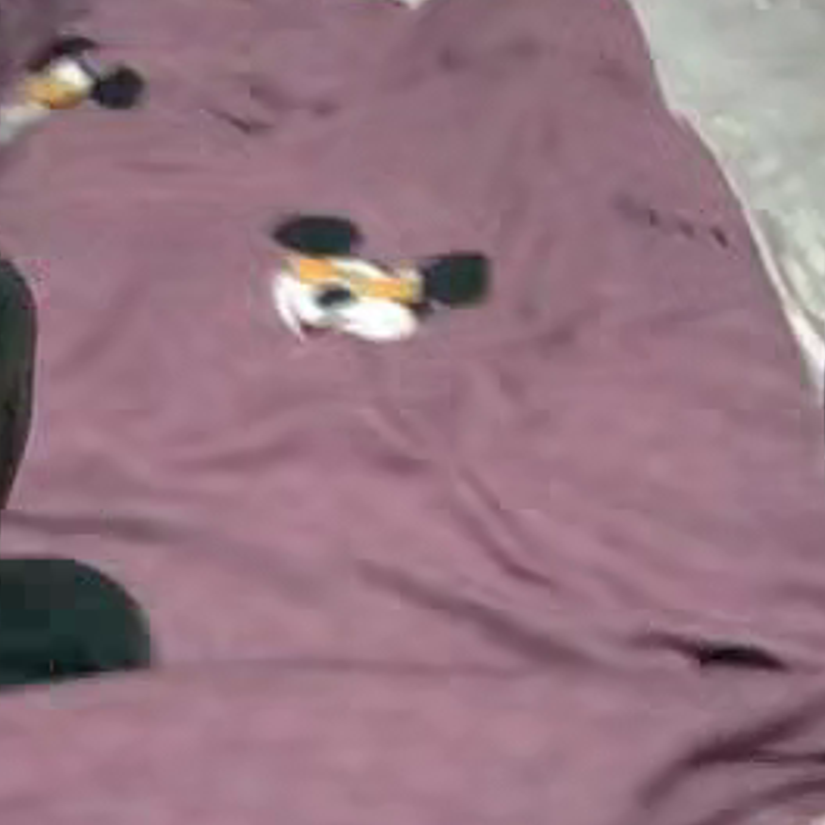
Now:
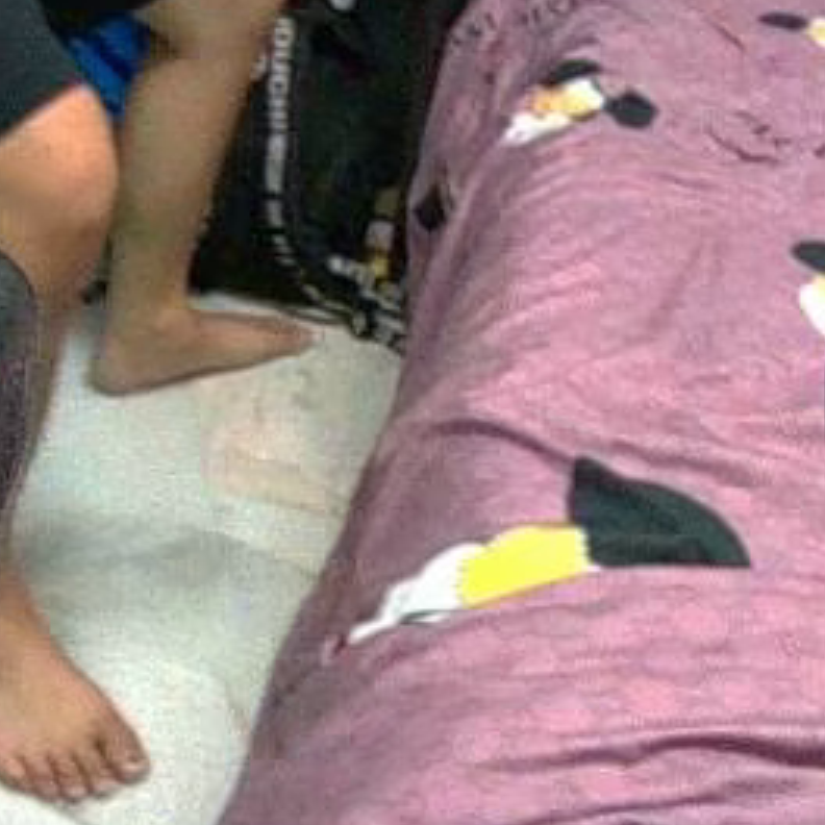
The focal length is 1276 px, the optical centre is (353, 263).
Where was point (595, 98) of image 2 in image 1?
[81, 80]
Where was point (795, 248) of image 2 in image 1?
[275, 229]
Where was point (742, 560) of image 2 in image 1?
[138, 639]
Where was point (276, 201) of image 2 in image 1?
out of view
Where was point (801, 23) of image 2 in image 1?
out of view
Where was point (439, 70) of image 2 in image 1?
out of view
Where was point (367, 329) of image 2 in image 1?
out of view
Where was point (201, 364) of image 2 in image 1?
out of view
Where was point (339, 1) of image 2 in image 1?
out of view
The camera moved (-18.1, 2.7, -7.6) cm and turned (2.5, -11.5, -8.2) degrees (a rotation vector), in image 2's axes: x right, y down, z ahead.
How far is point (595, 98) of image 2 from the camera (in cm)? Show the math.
In image 1: (81, 80)
Lens distortion: small
Corrected for the turn = (81, 80) rotated by (-2.5, 11.5, 8.2) degrees = (365, 122)
Parallax in x = 365 − 595 = -230 px
Pixels from centre = 365 − 353 = 12 px
Depth = (focal length × move right − pixels from centre × move ahead) ÷ parallax = (1276 × (-18.1) − 12 × (-7.6)) ÷ (-230) = (-23095.6 − (-91.2)) ÷ (-230) = -23004.4 ÷ (-230) = 100.0 cm
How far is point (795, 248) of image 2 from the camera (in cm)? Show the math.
In image 1: (275, 229)
Lens distortion: small
Corrected for the turn = (275, 229) rotated by (-2.5, 11.5, 8.2) degrees = (533, 292)
Parallax in x = 533 − 795 = -262 px
Pixels from centre = 533 − 353 = 180 px
Depth = (focal length × move right − pixels from centre × move ahead) ÷ parallax = (1276 × (-18.1) − 180 × (-7.6)) ÷ (-262) = (-23095.6 − (-1368)) ÷ (-262) = -21727.6 ÷ (-262) = 82.9 cm
